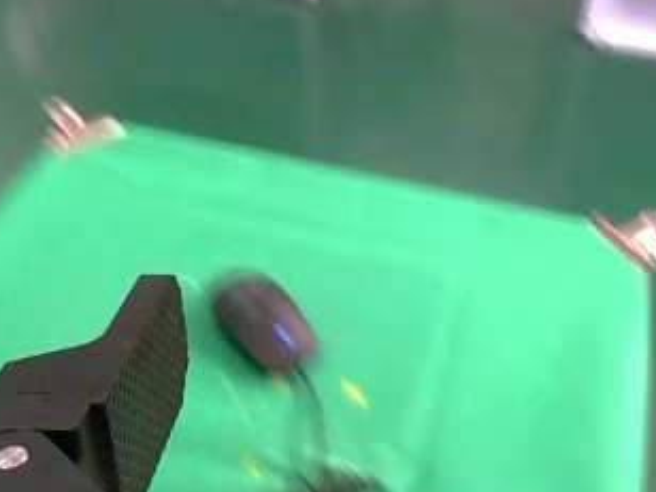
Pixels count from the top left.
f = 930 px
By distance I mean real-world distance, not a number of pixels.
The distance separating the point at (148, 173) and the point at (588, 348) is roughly 41.7cm.
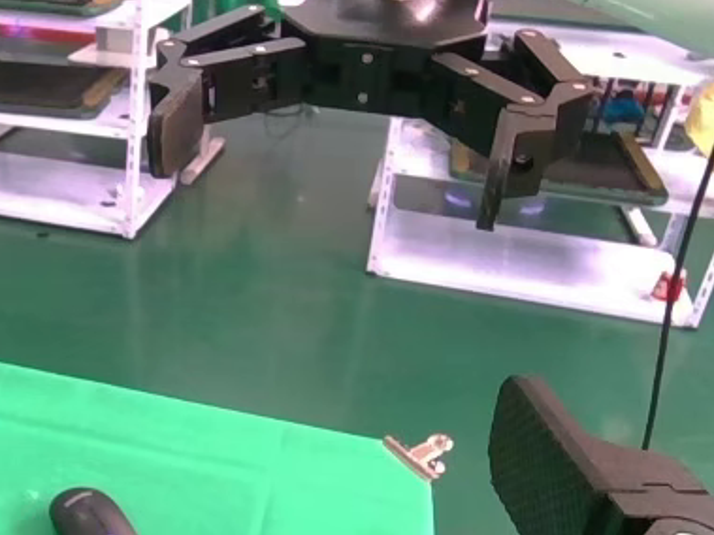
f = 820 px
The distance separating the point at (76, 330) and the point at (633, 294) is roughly 150.5cm.
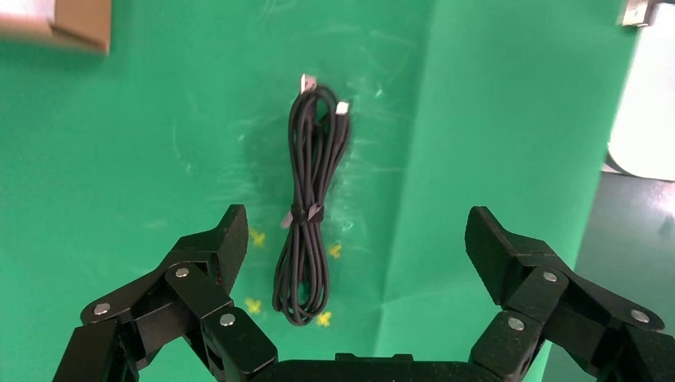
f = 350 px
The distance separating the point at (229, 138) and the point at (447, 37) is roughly 18.0cm.
